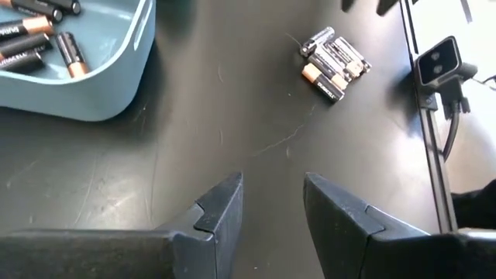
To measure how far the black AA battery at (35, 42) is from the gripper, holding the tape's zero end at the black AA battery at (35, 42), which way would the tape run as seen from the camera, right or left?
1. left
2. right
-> 2
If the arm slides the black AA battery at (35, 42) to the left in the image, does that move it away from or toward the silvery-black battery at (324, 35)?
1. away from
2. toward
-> 1
